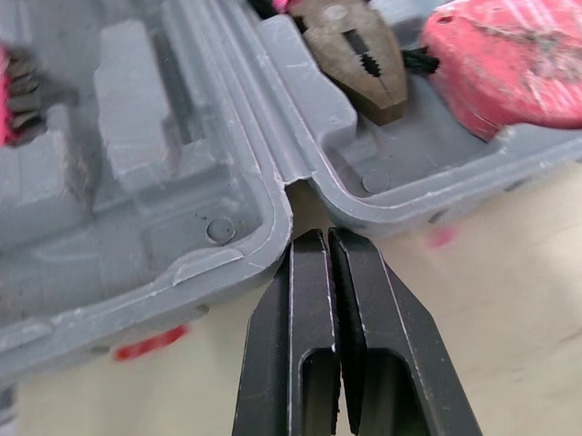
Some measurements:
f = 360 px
- camera to the spot at pixel x=486, y=391 distance pls
A rough figure will do.
- It's roughly 3 in from the lens.
- Who's closer to the camera, the spot at pixel x=143, y=319 or the spot at pixel x=487, y=223?
- The spot at pixel x=143, y=319 is closer.
- How far is the spot at pixel x=201, y=422 to the spot at pixel x=486, y=391? A rough figure will do.
- 3 in
- For this image, determine the depth of the spot at pixel x=201, y=422. A rough figure will do.
- I'd say 3 in.
- Tell me how far into the scene the spot at pixel x=482, y=352 sits, measured from the camera. A rough figure will do.
- About 3 in from the camera.
- depth of the spot at pixel x=68, y=403
A rough figure will do.
- 3 in from the camera.
- How far does the spot at pixel x=482, y=352 sit from the spot at pixel x=143, y=319? A rough figure will do.
- Approximately 3 in.
